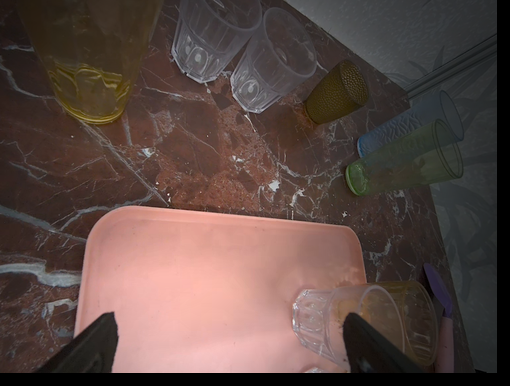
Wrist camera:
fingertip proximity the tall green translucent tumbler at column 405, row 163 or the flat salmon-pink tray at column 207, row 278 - the flat salmon-pink tray
